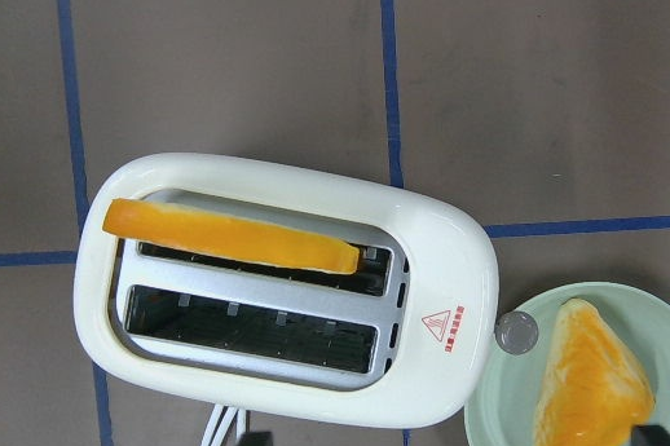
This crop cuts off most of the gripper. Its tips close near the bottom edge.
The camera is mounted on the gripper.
camera-to-button at 515,335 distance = 33.5 cm
the toaster at 440,252 offset above or below gripper aim (wrist camera) = 2.6 cm up
the toaster at 440,252 approach depth from the gripper tips = 15.7 cm
the button at 515,335 side relative to gripper (left/right) = right
